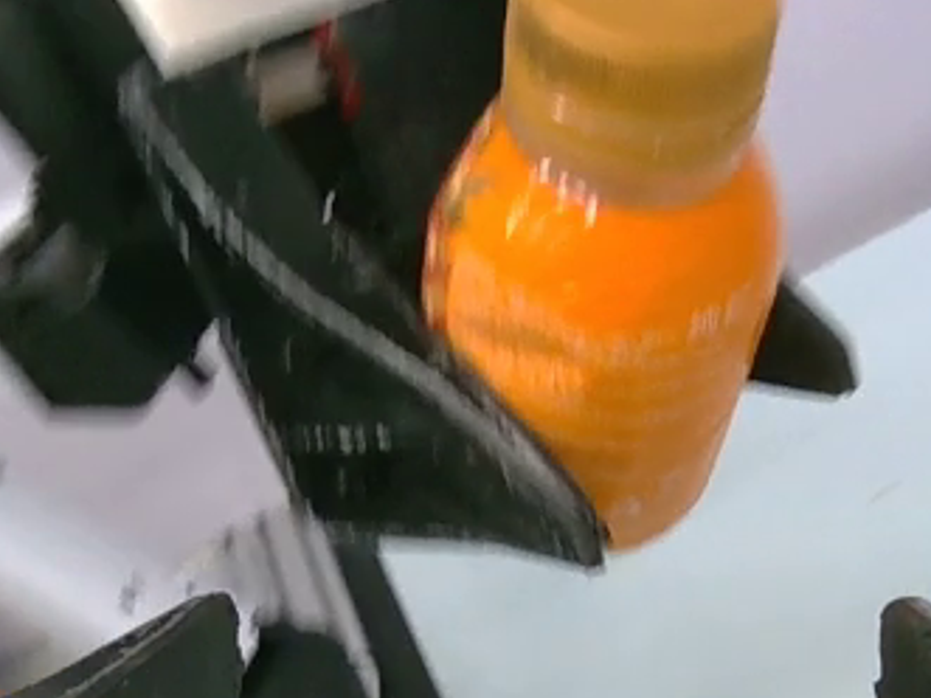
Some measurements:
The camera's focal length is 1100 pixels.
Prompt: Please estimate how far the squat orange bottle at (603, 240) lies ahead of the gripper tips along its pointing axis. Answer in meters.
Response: 0.058 meters

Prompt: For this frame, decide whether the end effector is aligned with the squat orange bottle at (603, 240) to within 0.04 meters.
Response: yes

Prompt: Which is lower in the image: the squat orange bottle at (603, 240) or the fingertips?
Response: the fingertips

